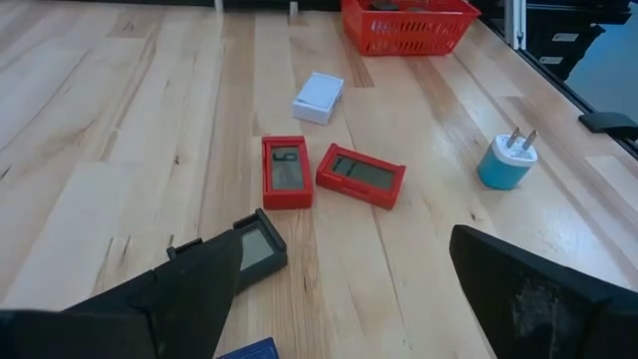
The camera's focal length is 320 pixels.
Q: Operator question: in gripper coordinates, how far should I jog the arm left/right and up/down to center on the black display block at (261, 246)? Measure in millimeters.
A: Left: 46 millimeters, down: 49 millimeters.
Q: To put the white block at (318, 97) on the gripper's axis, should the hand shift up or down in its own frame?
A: Up.
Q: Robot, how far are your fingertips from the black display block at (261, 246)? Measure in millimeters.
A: Around 101 millimeters.
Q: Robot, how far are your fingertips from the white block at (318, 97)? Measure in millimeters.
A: Around 220 millimeters.
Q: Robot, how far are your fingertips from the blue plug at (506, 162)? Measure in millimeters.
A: Around 192 millimeters.
